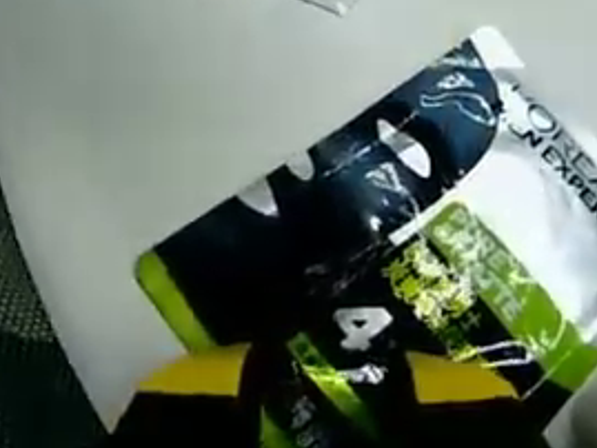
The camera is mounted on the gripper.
**Question:** Of the spot at column 347, row 422 and the spot at column 529, row 185, which one is farther from the camera?
**Answer:** The spot at column 529, row 185.

**Question:** In the actual world, the spot at column 331, row 362 is how far from the spot at column 529, row 185?
**Answer:** Approx. 8.8 cm.

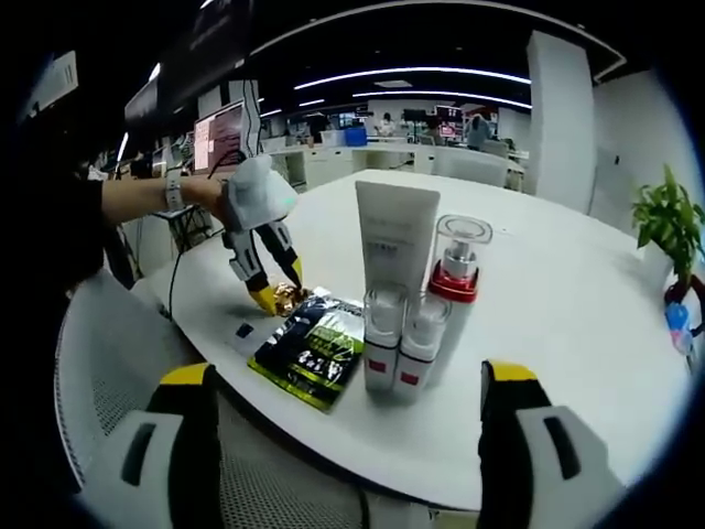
**Question:** Of the spot at column 463, row 89 and the spot at column 209, row 282, which one is farther from the camera?
**Answer:** The spot at column 463, row 89.

**Question:** In the actual world, the spot at column 463, row 89 is how far from the spot at column 407, row 130?
**Answer:** Approx. 171.9 cm.

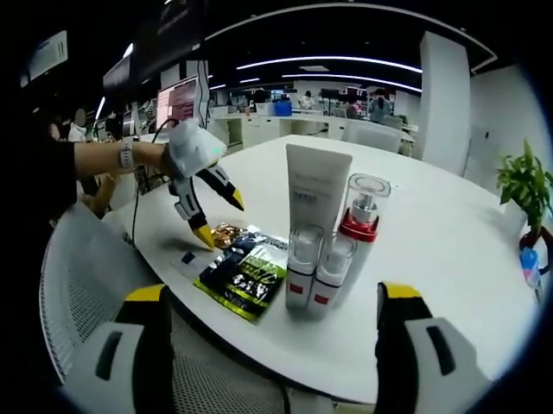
**Question:** Of the spot at column 390, row 241 and the spot at column 342, row 339, which one is farther from the camera?
**Answer:** The spot at column 390, row 241.

**Question:** In the actual world, the spot at column 254, row 347 is how far from the spot at column 228, row 96?
**Answer:** Approx. 609.3 cm.

